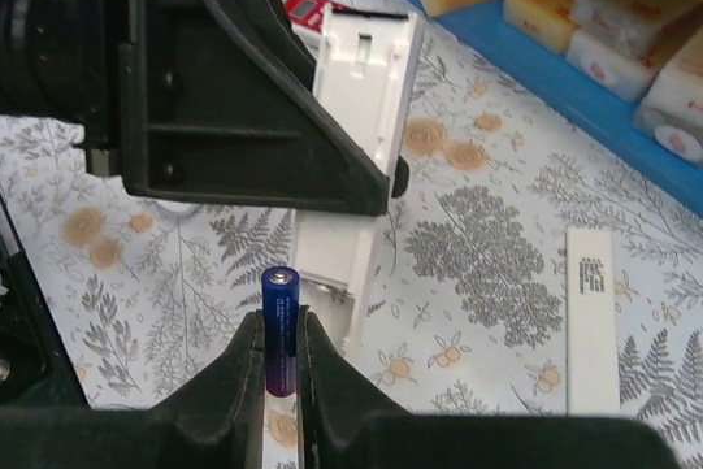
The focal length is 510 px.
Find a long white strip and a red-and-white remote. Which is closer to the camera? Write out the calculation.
Long white strip: pixel (591, 315), depth ≈ 32.9 cm
Red-and-white remote: pixel (306, 7), depth ≈ 50.4 cm
Compare the depths: 32.9 < 50.4
Answer: long white strip
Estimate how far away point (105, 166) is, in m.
0.165
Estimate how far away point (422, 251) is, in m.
0.378
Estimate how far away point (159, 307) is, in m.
0.398
